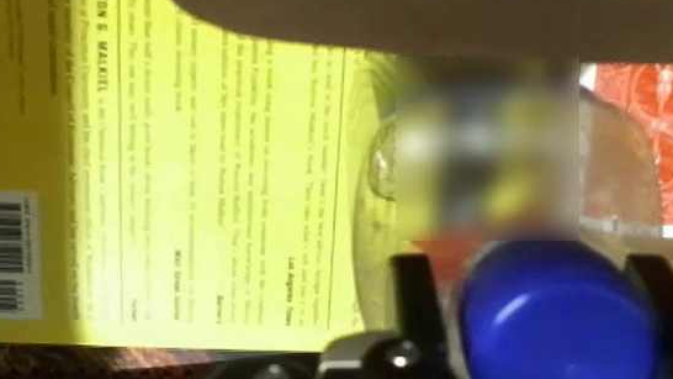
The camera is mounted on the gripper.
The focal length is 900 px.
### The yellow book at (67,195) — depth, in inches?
12.1 in.

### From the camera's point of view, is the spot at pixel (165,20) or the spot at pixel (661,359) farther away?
The spot at pixel (165,20).

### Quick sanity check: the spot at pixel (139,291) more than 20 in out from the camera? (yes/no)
No.

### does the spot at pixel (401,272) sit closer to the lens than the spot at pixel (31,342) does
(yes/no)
Yes.

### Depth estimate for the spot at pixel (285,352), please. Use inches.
13.3 in.

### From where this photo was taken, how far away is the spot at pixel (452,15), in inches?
5.5 in.

